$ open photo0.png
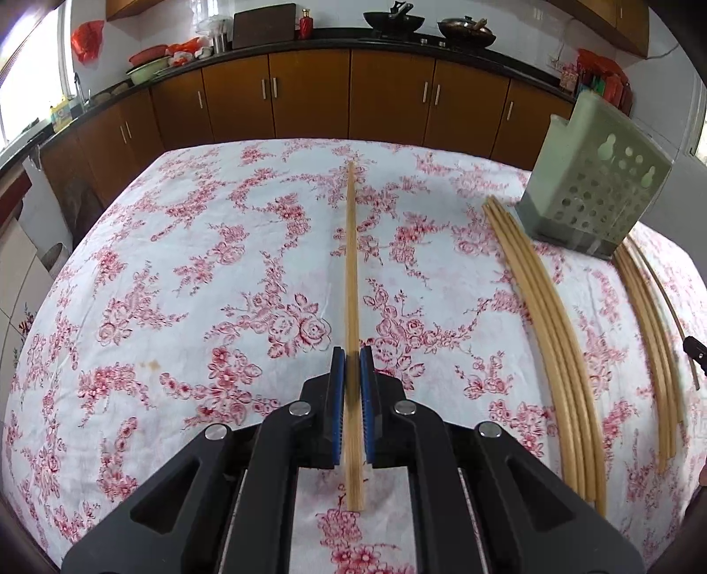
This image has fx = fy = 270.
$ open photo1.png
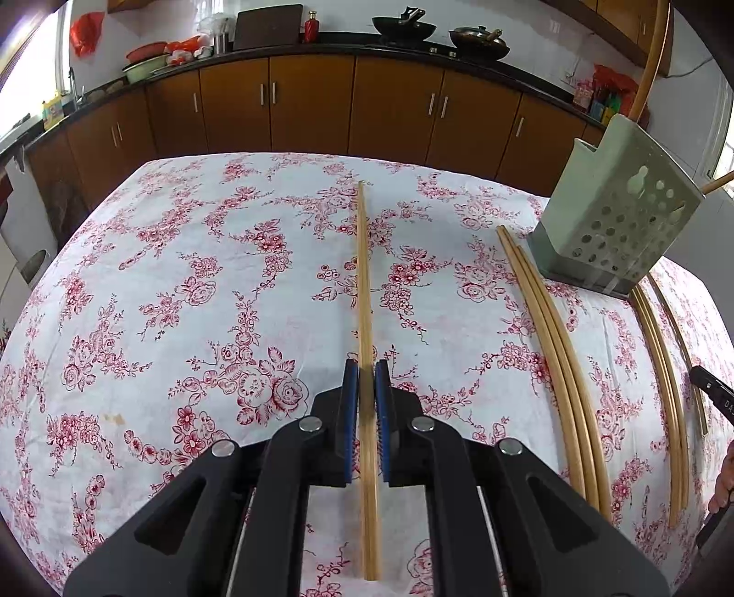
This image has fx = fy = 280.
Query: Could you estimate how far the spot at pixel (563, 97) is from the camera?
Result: Approx. 115.2 centimetres
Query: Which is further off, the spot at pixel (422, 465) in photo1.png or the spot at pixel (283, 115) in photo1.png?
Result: The spot at pixel (283, 115) in photo1.png
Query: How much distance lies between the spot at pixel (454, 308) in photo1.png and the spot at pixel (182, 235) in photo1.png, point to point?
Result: Approx. 19.7 centimetres
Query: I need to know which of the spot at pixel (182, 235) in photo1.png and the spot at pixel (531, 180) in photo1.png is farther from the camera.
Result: The spot at pixel (531, 180) in photo1.png
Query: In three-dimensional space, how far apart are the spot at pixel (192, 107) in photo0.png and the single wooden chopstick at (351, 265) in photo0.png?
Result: Approx. 153.5 centimetres
